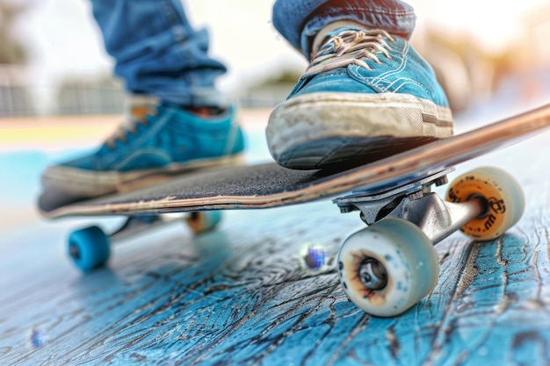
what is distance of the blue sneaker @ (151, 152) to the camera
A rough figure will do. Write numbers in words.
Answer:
Thirty inches
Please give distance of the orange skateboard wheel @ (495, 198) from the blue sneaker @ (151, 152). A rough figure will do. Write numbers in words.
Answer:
Sixteen inches
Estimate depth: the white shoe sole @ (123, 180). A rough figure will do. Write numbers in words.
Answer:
Thirty-one inches
